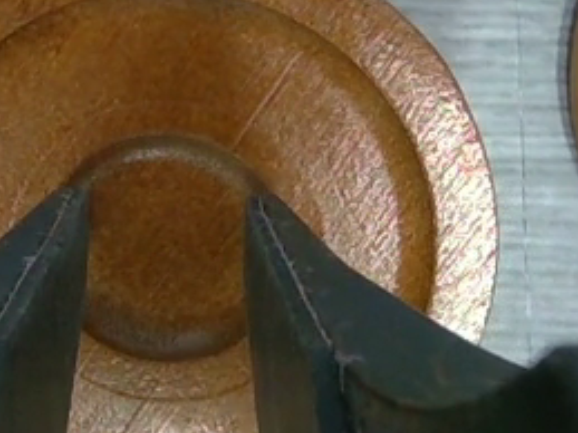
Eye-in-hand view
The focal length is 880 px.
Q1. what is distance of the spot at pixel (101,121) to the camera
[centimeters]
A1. ~14.3 centimeters.

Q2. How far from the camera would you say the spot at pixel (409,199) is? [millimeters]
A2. ~149 millimeters.

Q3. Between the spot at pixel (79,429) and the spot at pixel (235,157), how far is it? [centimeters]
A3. ~5.6 centimeters.

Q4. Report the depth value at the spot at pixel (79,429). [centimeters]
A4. ~15.7 centimeters.

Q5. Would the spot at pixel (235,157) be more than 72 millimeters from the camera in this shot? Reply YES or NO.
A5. YES.

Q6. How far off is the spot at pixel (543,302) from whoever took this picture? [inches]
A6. ~6.6 inches.

